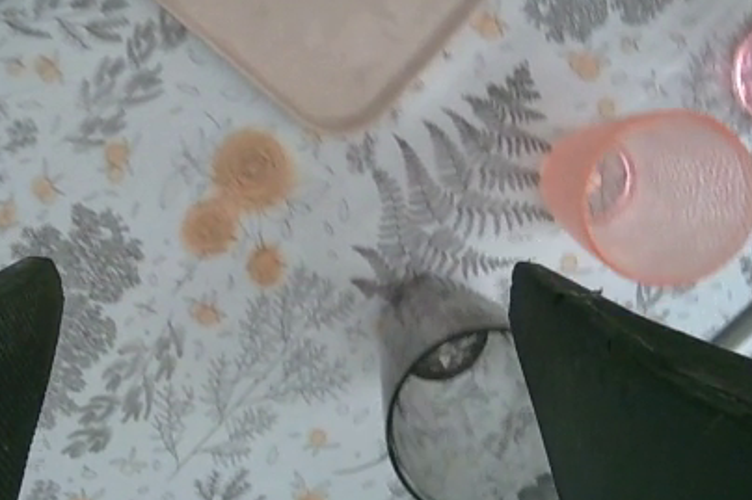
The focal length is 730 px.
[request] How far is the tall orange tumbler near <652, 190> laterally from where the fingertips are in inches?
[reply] 7.2 in to the right
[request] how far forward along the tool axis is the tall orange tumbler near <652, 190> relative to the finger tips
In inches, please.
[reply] 5.8 in
